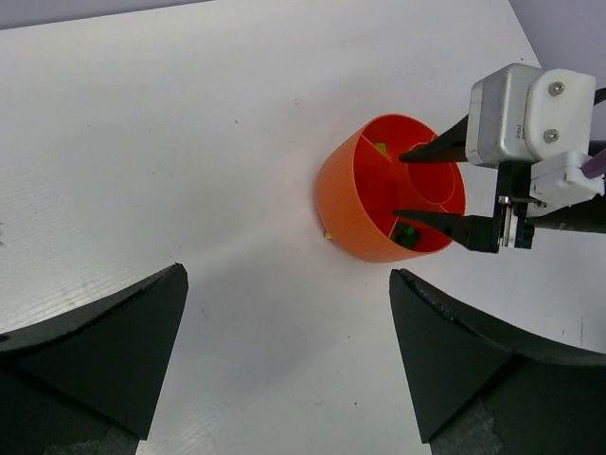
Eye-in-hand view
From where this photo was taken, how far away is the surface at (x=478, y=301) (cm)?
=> 50.6 centimetres
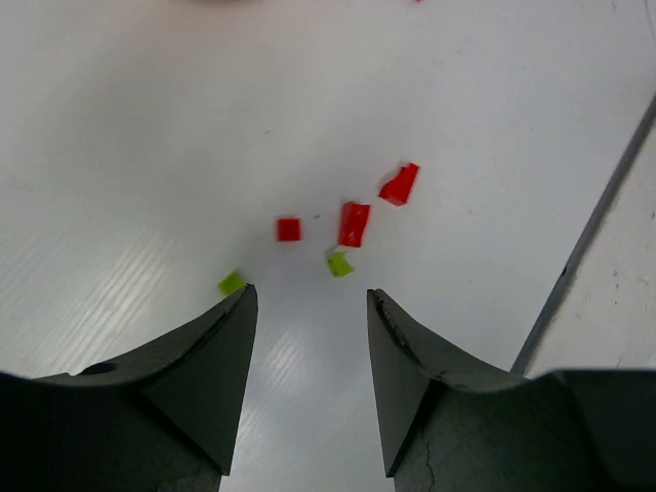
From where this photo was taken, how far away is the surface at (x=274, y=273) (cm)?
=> 29.0 centimetres
